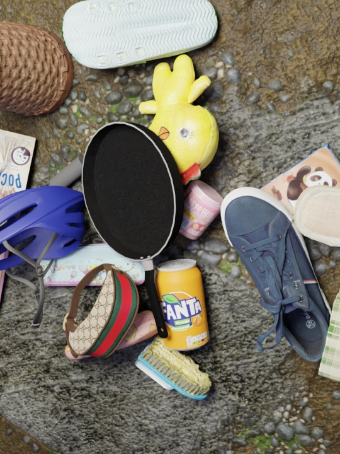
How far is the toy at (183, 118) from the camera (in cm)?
91.2
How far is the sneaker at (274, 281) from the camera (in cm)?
86.7
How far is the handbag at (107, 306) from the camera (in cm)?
97.6
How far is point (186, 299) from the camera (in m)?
0.938
